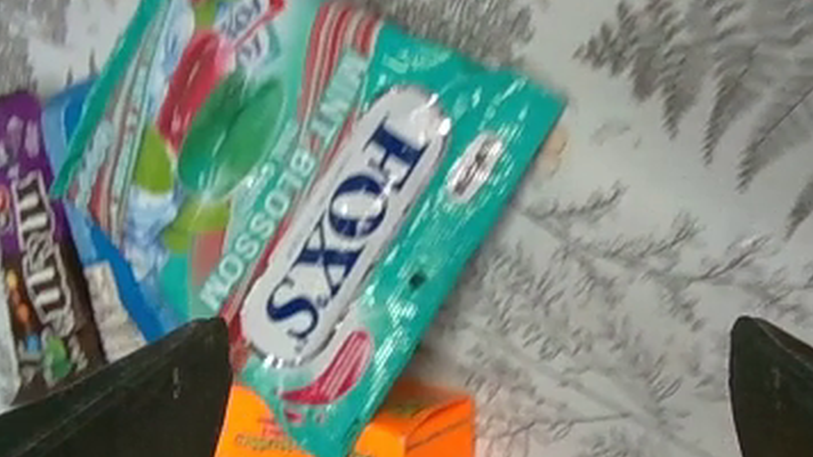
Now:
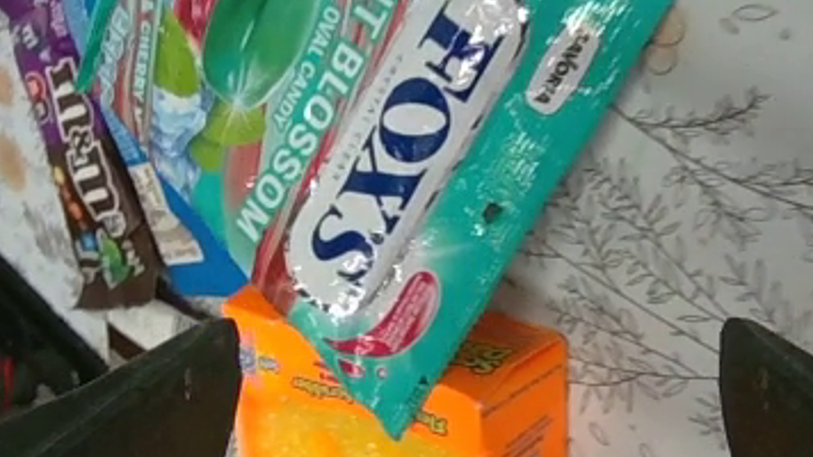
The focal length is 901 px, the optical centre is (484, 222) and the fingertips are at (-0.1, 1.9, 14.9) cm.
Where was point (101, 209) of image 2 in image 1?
[51, 309]
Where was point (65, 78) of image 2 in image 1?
[30, 192]
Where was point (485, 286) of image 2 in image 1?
[408, 344]
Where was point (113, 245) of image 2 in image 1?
[58, 343]
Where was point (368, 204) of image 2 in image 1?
[316, 274]
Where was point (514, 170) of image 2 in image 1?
[436, 245]
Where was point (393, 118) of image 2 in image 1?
[340, 205]
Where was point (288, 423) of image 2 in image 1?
out of view
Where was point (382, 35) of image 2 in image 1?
[332, 143]
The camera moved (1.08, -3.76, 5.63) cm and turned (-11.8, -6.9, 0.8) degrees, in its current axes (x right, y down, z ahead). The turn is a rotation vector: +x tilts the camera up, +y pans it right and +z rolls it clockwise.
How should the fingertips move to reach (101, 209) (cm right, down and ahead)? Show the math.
In image 1: (51, 309)
Lens distortion: small
With the camera's turn undone = (51, 309) rotated by (11.8, 6.9, -0.8) degrees = (178, 128)
Disparity in y = 128 − 209 = -81 px
Pixels from centre = 128 − 222 = -94 px
Depth = (focal length × move down − pixels from centre × move ahead) / disparity = (901 × (-3.76) − (-94) × 5.63) / (-81) = (-3387.76 − (-529.22)) / (-81) = -2858.54 / (-81) = 35.3 cm
Right of the camera = (x − centre x) × depth / focal length = (101 − 484) × 35.3 / 901 = -15.0 cm
Down from the camera = (y − centre y) × depth / focal length = (209 − 222) × 35.3 / 901 = -0.5 cm
From the fingertips = (right, down, depth) − fingertips = (-15.0, -0.5, 35.3) − (-0.1, 1.9, 14.9) = (-14.9, -2.4, 20.4) cm
Is that point where the fingertips would close? no
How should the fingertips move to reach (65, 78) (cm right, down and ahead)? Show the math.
In image 1: (30, 192)
Lens distortion: small
With the camera's turn undone = (30, 192) rotated by (11.8, 6.9, -0.8) degrees = (147, 14)
Disparity in x = 147 − 65 = 82 px
Pixels from centre = 147 − 484 = -337 px
Depth = (focal length × move right − pixels from centre × move ahead) / disparity = (901 × 1.08 − (-337) × 5.63) / 82 = (973.08 − (-1897.31)) / 82 = 2870.39 / 82 = 35.0 cm
Right of the camera ≈ -16.5 cm
Down from the camera ≈ -5.6 cm
From the fingertips = (right, down, depth) − fingertips = (-16.5, -5.6, 35.0) − (-0.1, 1.9, 14.9) = (-16.4, -7.5, 20.1) cm
Is that point where the fingertips would close? no
